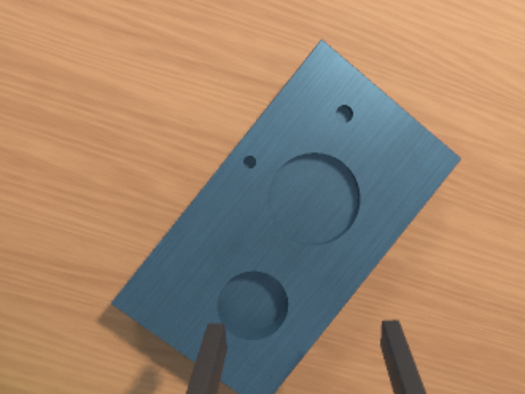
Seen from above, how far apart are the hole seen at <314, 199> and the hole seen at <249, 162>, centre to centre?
3 cm
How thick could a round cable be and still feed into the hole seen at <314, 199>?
4 cm
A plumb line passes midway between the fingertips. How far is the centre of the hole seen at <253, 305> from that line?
2 cm
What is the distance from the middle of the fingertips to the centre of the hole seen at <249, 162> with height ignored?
6 cm
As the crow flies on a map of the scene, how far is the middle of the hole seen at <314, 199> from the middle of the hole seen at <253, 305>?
5 cm
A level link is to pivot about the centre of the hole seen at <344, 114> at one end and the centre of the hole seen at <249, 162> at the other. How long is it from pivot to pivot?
5 cm
